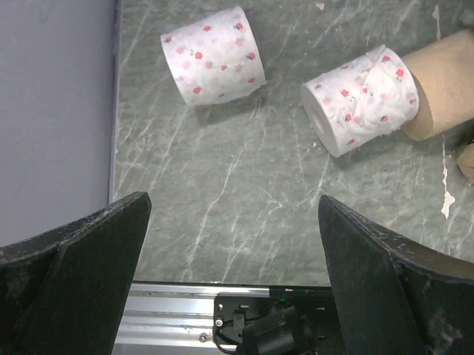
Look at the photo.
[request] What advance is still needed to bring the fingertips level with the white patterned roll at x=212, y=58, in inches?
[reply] Approx. 10.9 inches.
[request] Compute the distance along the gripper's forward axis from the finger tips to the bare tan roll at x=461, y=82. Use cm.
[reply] That'd be 24.0 centimeters.
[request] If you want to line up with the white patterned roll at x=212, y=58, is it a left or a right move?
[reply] Left, judging by the image.
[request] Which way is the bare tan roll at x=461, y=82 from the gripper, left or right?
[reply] Easy: right.
